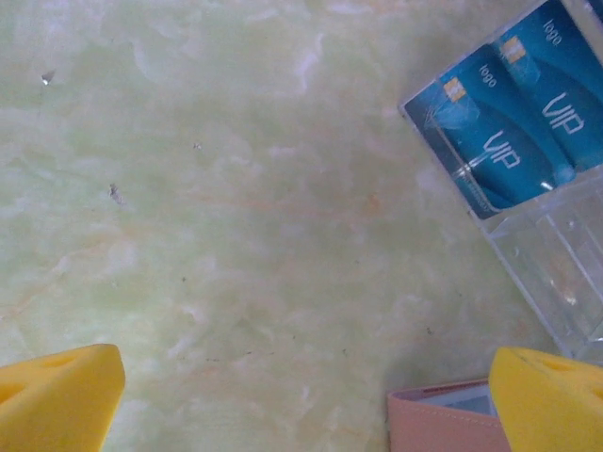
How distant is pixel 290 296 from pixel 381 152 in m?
0.099

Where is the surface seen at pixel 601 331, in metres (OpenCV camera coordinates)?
(0.202, 0.071, 0.246)

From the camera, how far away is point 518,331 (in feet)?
0.746

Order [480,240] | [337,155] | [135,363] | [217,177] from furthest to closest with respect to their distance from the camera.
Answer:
[480,240] → [337,155] → [217,177] → [135,363]

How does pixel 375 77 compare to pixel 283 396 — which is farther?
pixel 375 77

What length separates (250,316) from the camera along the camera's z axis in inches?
7.18

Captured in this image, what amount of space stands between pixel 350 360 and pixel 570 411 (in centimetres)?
13.4

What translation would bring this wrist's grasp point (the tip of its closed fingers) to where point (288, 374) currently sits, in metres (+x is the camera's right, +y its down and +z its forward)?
(-0.007, 0.044, 0.088)

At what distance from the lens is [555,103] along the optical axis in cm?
18.8

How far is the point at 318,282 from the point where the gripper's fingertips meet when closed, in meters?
0.100

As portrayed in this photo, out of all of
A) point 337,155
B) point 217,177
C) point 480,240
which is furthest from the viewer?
point 480,240

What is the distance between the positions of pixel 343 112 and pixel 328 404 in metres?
0.159

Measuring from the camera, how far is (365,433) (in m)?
0.190

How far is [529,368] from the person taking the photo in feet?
0.258

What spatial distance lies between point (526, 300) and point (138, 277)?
0.748 feet

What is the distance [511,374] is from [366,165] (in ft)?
0.481

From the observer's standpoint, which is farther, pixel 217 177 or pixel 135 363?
pixel 217 177

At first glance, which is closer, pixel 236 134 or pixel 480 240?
pixel 236 134

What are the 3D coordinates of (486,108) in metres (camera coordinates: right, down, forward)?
(0.101, -0.064, 0.201)

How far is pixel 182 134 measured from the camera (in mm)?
186

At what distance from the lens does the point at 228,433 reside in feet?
0.563

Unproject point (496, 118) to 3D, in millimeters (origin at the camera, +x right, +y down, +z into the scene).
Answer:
(106, -59, 201)

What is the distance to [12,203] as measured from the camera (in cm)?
16.0

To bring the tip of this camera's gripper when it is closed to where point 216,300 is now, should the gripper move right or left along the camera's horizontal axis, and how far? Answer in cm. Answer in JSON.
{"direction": "left", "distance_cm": 4.2}

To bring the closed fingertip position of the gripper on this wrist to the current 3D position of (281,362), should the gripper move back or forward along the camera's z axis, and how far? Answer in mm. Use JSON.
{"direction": "forward", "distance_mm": 88}

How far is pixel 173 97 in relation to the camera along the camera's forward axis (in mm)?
187

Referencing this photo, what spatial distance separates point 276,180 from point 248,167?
16mm
